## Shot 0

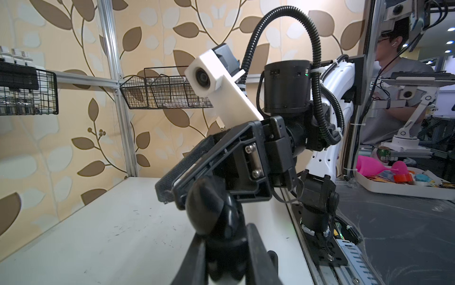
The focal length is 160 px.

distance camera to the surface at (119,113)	74.2cm.
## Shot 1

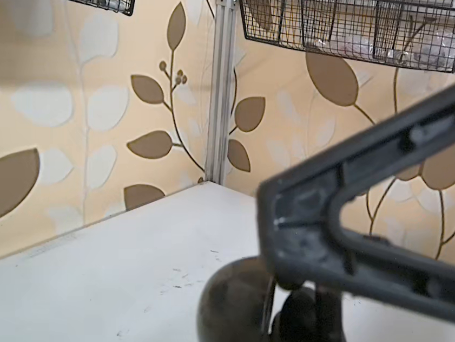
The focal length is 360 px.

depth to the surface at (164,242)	61.6cm.
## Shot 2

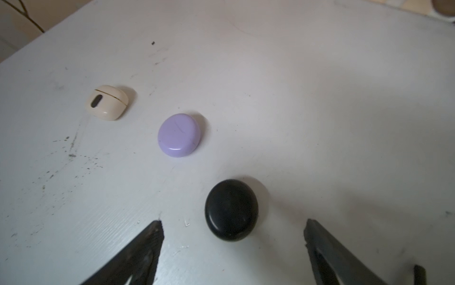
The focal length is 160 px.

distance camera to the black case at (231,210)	14.3cm.
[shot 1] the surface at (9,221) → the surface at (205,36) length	47.0cm.
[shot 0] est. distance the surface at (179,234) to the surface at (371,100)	79.3cm.
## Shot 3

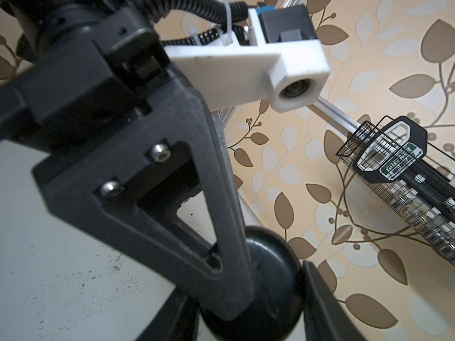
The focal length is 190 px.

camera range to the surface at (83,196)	7.7cm.
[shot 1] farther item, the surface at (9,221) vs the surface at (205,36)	The surface at (205,36).
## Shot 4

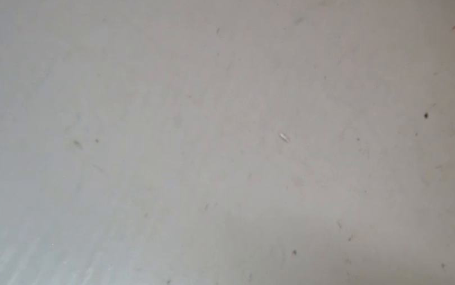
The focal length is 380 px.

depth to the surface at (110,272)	11.2cm.
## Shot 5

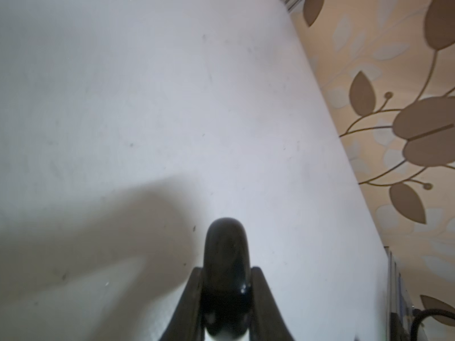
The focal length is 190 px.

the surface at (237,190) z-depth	17.1cm.
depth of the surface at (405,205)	50.2cm.
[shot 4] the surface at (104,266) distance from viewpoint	11.2cm.
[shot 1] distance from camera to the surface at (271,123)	82.1cm.
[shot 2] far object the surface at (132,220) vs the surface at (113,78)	The surface at (113,78).
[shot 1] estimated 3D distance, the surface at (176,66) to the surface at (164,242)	33.4cm.
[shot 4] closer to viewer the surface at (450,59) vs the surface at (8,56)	The surface at (450,59).
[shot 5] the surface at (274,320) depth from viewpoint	6.3cm.
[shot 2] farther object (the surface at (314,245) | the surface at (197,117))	The surface at (197,117).
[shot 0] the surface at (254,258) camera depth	6.8cm.
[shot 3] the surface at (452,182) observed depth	28.0cm.
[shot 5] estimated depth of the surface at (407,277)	53.1cm.
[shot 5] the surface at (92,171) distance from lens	9.7cm.
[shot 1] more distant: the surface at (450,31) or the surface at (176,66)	The surface at (176,66).
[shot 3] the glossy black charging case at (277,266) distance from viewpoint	8.4cm.
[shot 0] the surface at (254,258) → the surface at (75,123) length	74.6cm.
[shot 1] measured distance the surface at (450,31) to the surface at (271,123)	40.8cm.
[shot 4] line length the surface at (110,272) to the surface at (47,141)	3.8cm.
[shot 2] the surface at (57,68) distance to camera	30.3cm.
